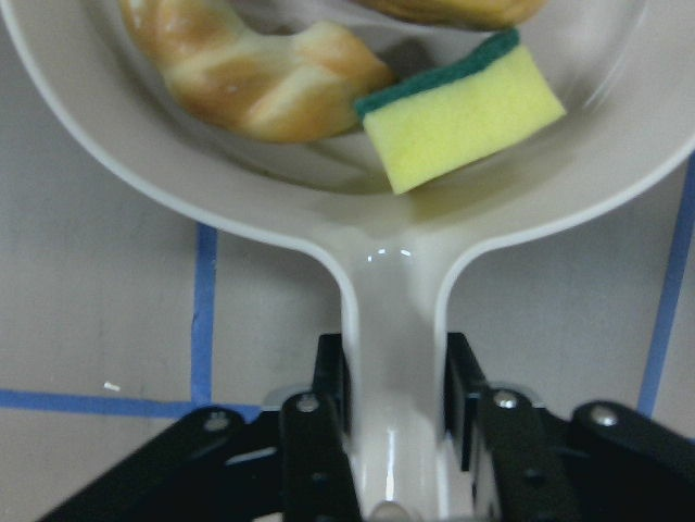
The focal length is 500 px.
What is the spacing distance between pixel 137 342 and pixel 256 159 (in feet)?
0.386

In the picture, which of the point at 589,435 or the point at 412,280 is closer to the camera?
the point at 589,435

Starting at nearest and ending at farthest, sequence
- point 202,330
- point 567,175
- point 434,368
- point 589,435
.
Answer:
1. point 589,435
2. point 434,368
3. point 567,175
4. point 202,330

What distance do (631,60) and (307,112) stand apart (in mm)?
113

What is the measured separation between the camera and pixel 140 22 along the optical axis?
16.2 cm

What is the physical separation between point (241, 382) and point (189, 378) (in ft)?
0.083

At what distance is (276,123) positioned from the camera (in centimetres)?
17.1

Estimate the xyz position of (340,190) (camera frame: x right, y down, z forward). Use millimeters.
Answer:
(-4, -26, 187)

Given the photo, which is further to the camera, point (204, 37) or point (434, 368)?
point (204, 37)

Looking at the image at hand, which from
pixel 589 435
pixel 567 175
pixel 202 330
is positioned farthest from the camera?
pixel 202 330

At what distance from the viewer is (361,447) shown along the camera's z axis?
13.9cm

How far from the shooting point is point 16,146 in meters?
0.232

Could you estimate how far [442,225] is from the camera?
0.522 feet

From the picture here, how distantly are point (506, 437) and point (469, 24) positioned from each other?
136 mm

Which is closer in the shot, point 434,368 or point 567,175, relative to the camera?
point 434,368

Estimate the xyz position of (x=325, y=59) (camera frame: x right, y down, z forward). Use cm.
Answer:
(-0.9, -6.8, 17.0)

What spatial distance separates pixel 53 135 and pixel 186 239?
77 mm

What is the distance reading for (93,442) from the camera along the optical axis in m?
0.246

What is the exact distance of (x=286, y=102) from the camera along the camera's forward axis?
169 mm

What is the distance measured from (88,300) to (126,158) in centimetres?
12.5

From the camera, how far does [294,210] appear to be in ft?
0.554

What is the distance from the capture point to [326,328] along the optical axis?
0.250m

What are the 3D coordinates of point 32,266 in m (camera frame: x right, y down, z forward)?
(-0.152, 0.003, 0.237)
